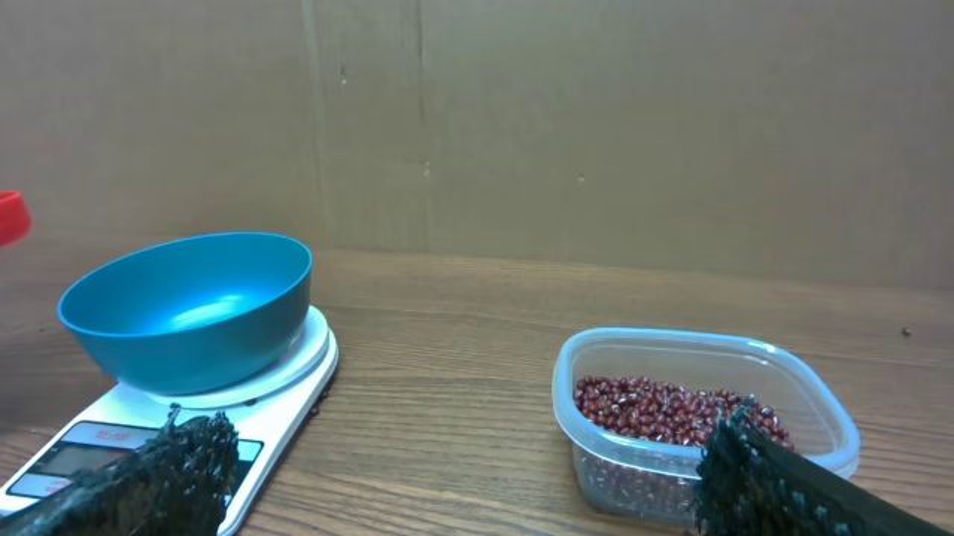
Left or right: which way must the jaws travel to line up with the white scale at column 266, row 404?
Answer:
Left.
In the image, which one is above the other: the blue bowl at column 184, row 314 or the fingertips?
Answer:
The blue bowl at column 184, row 314.
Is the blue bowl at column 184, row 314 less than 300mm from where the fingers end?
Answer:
No.
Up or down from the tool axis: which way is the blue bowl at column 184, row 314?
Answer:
Down.
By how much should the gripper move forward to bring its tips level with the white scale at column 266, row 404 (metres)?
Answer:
0.20m.
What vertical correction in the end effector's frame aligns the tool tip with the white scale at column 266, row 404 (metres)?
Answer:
Down: 0.16m.
